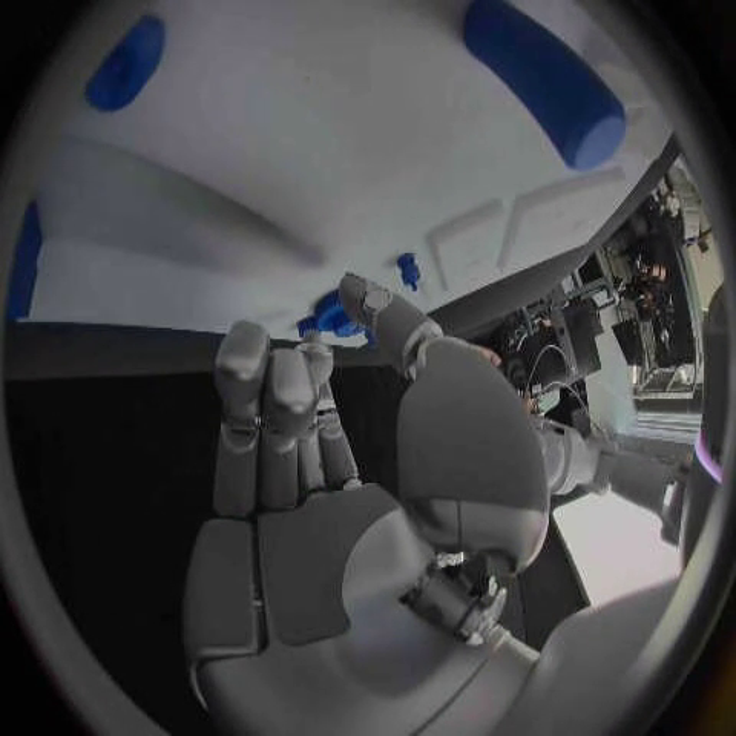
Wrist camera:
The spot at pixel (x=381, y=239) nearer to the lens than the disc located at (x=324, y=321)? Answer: Yes.
